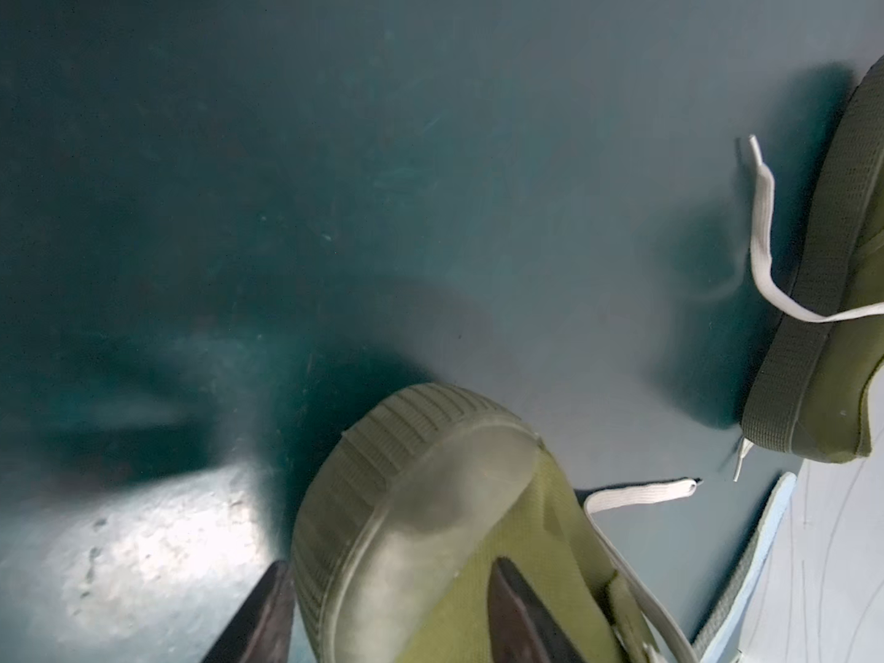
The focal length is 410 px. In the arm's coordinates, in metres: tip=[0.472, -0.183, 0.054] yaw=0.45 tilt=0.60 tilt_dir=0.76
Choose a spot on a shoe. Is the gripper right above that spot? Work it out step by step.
Shoe: pixel (858, 239)
Going straight down, the gripper lands at: (382, 583)
Error right in the picture ≈ 0.346 m
Error up in the picture ≈ 0.066 m
Picture right, in the arm's axes = (cos(yaw), sin(yaw)) = (cos(0.45), sin(0.45)) = (0.900, 0.435)
Picture up, in the arm's axes = (-sin(yaw), cos(yaw)) = (-0.435, 0.900)
Move = error right · picture right + error up · picture up = 0.346 · (0.900, 0.435) + 0.066 · (-0.435, 0.900) = (0.283, 0.210) m
Goal = tip + move = (0.472, -0.183) + (0.283, 0.210) = (0.755, 0.027) m
Distance to move = √(0.283² + 0.210²) = 0.352 m
Lined up (within 0.02 m)? 0.352 ≥ 0.02, so no
